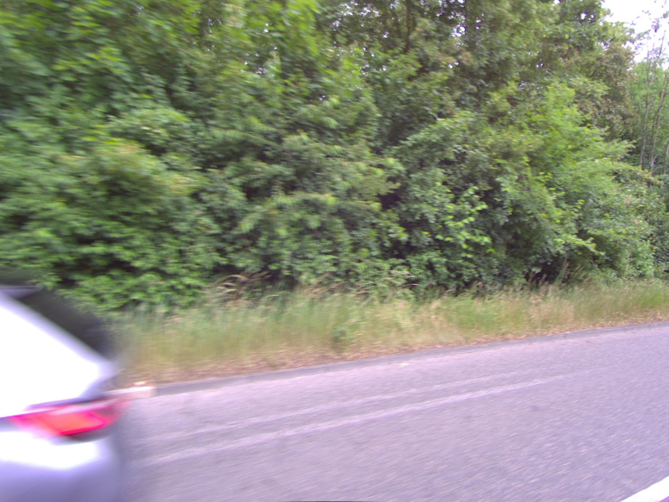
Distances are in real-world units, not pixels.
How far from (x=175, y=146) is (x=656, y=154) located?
16.4 metres

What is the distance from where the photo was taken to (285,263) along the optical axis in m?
5.92

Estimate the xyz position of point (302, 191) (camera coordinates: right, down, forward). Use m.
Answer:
(-0.44, -0.77, 5.60)

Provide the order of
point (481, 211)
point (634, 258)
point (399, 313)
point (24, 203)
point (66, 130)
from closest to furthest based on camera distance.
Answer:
point (24, 203)
point (66, 130)
point (399, 313)
point (481, 211)
point (634, 258)

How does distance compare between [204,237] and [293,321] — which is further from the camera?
[204,237]

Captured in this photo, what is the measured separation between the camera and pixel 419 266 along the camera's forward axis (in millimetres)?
7985

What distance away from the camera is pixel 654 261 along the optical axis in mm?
12099

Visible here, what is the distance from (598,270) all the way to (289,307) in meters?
9.14

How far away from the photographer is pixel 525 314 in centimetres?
792

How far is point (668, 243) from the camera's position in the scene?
39.9ft

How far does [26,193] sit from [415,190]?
5714 millimetres

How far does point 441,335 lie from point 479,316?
111 centimetres

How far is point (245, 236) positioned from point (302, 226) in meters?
0.91

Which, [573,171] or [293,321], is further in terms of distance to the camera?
[573,171]

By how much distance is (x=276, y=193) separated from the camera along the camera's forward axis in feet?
19.9

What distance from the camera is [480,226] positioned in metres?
8.46

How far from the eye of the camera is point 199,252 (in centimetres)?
552

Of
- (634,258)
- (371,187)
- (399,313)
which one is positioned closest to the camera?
(371,187)

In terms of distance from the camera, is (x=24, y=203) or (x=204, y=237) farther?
(x=204, y=237)

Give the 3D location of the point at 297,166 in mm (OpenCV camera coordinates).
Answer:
(-555, -1212, 6182)

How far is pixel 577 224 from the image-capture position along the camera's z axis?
931 centimetres

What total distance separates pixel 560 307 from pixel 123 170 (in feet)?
26.3

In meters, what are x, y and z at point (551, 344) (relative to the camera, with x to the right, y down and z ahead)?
(3.71, 1.53, 7.06)
